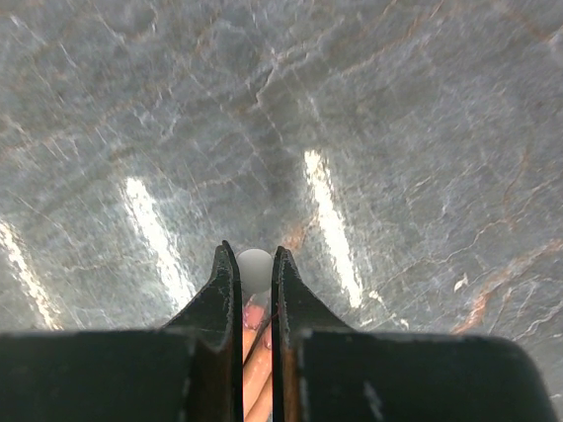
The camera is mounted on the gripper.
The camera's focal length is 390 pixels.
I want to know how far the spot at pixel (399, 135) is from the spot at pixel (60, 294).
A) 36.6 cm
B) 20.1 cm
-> B
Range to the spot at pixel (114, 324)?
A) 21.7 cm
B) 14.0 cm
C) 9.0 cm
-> A
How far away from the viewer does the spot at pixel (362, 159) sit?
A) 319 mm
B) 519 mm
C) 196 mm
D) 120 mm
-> C
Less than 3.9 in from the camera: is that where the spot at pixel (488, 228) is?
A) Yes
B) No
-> B
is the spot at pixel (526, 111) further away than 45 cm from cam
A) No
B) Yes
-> A
